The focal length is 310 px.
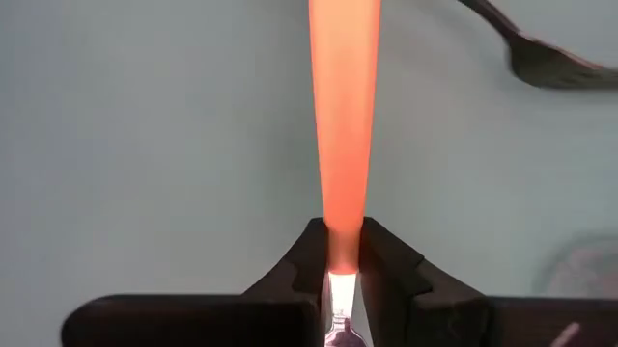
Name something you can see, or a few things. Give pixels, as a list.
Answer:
- orange-handled utensil (343, 145)

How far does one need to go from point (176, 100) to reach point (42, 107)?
0.051 meters

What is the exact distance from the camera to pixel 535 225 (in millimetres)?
138

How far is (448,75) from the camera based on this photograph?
124 mm

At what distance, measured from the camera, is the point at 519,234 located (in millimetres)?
139

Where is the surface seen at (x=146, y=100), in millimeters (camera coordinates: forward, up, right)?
(120, 29, -64)

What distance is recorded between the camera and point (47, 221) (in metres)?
0.128

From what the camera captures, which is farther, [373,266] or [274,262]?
[274,262]

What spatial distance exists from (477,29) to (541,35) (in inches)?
1.04

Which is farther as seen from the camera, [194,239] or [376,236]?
[194,239]

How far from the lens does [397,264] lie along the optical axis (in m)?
0.071

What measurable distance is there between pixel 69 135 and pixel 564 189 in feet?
0.681

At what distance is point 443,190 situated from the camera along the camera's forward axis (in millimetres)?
133

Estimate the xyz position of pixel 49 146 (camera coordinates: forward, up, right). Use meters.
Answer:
(0.122, 0.012, -0.103)

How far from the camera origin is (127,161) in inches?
4.90

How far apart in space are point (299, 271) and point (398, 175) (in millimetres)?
77

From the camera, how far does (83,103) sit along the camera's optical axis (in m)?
0.119

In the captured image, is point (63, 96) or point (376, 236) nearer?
point (376, 236)
